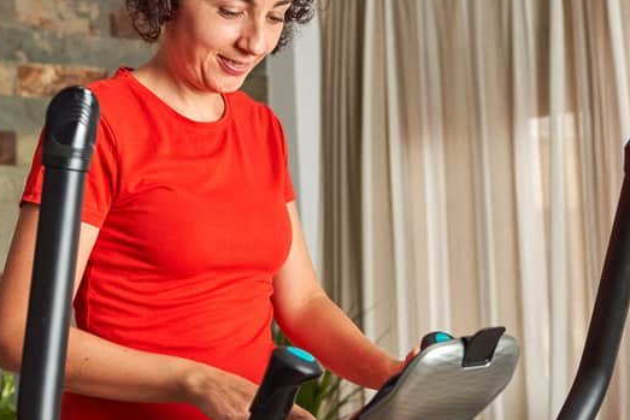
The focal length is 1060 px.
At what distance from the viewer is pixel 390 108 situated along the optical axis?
153 inches

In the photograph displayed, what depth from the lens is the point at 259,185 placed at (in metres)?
1.32

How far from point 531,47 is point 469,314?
37.0 inches

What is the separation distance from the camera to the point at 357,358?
49.8 inches

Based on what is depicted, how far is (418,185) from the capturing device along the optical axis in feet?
12.5

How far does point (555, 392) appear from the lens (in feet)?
10.7

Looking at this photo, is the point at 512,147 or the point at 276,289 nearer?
the point at 276,289

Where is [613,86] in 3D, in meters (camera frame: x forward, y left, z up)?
(3.12, -0.90, 0.37)

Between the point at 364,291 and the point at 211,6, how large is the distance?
9.23ft

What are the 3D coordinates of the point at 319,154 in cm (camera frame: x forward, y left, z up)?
(428, -2, 22)

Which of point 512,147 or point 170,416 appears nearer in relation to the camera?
point 170,416

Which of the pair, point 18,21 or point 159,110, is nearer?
point 159,110

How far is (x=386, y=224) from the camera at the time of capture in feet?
13.0

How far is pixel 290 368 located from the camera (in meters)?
0.72

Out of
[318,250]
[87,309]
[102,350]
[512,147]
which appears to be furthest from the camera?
[318,250]

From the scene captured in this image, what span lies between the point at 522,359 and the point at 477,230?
470 millimetres

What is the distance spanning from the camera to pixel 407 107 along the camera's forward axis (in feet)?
12.7

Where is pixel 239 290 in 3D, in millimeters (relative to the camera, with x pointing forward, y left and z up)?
(1311, 91, -98)

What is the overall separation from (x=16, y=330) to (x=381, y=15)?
123 inches

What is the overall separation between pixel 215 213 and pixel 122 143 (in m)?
0.14

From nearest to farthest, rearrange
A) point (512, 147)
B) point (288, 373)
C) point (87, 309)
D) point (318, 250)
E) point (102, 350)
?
1. point (288, 373)
2. point (102, 350)
3. point (87, 309)
4. point (512, 147)
5. point (318, 250)

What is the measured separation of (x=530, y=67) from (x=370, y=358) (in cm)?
234

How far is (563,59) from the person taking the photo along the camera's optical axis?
3.28m
